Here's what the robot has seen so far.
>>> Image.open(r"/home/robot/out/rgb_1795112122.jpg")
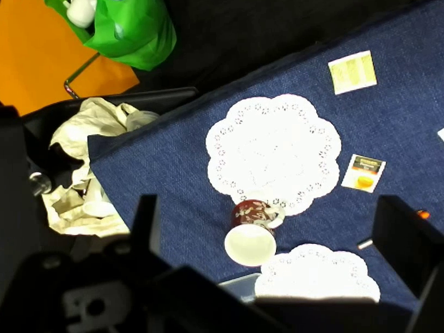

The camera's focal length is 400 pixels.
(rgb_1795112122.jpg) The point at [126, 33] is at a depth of 115.8 cm.
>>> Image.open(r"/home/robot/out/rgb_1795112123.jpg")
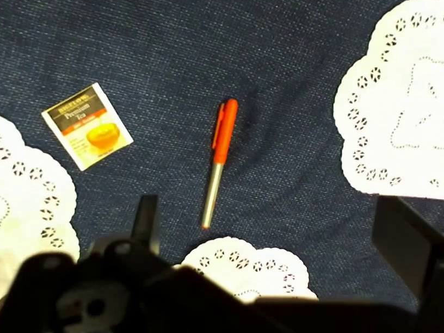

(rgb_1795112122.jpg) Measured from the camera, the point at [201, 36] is 142.3 cm away.
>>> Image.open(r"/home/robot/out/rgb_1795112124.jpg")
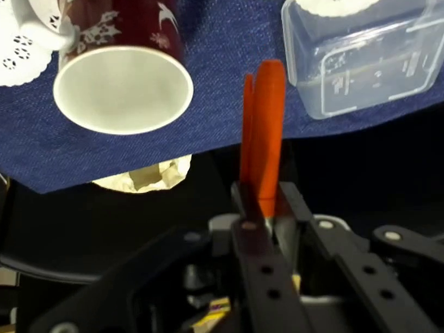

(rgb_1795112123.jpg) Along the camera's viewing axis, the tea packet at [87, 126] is 35.1 cm out.
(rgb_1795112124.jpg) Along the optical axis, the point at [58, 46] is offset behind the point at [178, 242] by 10.5 cm.
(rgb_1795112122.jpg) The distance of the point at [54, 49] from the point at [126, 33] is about 51.0 cm.
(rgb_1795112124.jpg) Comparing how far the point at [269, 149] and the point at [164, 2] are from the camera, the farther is the point at [164, 2].
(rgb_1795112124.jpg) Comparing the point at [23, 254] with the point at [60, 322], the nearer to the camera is the point at [60, 322].
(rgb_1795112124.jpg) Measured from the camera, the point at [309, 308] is 9.5 cm away.
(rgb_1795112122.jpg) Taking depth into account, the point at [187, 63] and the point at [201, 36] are 11.0 cm apart.
